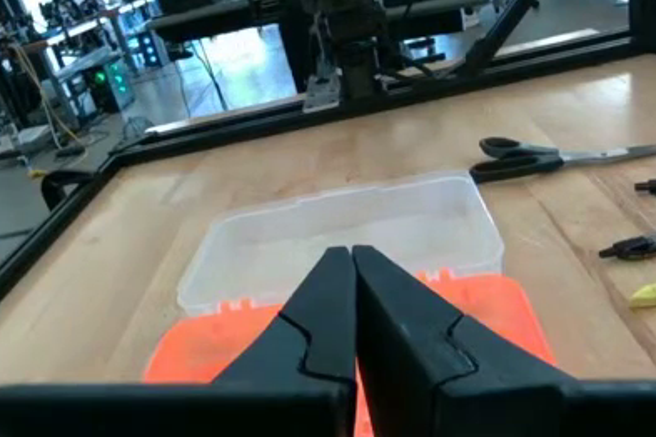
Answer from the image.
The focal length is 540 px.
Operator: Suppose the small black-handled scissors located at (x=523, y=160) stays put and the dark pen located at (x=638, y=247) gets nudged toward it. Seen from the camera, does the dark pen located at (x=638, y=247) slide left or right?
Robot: left
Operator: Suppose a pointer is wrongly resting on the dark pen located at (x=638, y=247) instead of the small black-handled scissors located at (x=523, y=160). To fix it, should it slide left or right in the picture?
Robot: left
